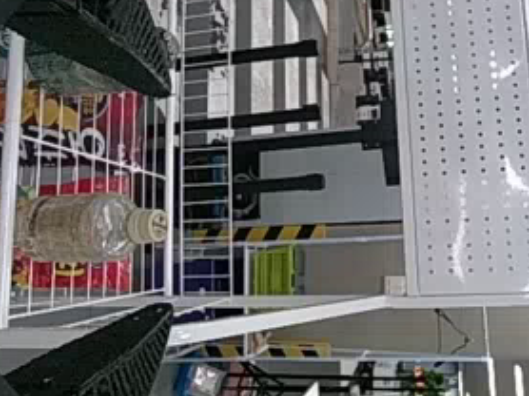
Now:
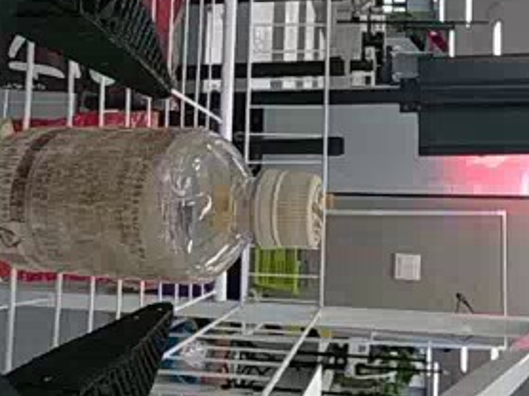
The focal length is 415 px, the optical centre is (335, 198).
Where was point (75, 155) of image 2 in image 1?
[54, 207]
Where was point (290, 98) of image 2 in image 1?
[274, 144]
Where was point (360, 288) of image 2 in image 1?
hidden
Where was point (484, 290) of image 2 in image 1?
hidden
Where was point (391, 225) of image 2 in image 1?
[379, 250]
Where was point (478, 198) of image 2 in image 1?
hidden
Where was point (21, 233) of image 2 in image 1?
[34, 241]
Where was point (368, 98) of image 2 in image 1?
[335, 139]
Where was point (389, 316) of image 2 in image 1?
[275, 299]
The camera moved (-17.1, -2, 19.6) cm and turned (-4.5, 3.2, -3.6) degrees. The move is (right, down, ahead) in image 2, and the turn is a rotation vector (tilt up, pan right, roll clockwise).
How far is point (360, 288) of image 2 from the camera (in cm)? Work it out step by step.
Same point in image 1: hidden, so can't triangulate
Estimated depth: about 201.3 cm
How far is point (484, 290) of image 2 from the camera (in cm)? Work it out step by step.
Same point in image 1: hidden, so can't triangulate
Estimated depth: about 191.0 cm
